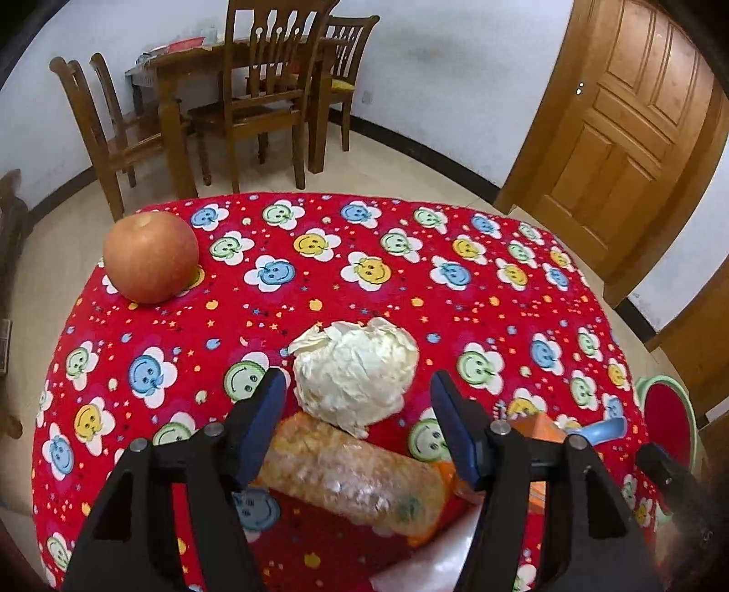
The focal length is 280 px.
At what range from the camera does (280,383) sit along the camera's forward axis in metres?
0.103

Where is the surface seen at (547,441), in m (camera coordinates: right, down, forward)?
(0.059, 0.045, 0.066)

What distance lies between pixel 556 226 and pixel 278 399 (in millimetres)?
1860

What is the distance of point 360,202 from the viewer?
26.9cm

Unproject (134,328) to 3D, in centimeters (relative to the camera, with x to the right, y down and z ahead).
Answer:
(-16.2, 1.9, 15.1)

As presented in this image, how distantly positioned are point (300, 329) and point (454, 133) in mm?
1677

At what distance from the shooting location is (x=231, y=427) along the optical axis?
0.073 metres

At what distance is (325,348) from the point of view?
0.406 ft

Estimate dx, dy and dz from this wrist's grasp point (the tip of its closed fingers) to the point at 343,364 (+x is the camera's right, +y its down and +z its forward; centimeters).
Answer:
(-0.7, -0.8, -1.5)

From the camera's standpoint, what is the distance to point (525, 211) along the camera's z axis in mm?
1506

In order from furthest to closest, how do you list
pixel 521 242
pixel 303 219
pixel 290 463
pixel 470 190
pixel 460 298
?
pixel 470 190
pixel 521 242
pixel 303 219
pixel 460 298
pixel 290 463

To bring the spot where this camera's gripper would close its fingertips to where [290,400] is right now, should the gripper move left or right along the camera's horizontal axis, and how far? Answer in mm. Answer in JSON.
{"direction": "left", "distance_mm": 38}

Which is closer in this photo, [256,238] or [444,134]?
[256,238]

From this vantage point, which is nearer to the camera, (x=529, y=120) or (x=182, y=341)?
(x=182, y=341)

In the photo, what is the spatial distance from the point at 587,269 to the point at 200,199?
1880 millimetres

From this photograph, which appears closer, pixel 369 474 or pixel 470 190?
pixel 369 474

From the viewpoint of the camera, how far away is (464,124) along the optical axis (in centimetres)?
129.8

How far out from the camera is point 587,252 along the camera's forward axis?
129.4cm

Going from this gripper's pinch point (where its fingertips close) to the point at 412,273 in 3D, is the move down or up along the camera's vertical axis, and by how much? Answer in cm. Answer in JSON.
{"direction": "up", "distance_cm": 5.6}

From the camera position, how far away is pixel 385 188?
1.375 meters

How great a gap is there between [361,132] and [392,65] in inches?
23.29

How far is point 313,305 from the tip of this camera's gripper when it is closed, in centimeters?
7.3

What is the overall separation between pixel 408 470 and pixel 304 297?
129 millimetres

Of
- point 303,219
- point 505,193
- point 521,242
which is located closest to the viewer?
point 303,219

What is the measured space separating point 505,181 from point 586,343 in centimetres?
146.9

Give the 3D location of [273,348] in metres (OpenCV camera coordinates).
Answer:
(-0.054, 0.029, 0.164)

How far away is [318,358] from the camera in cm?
11.9
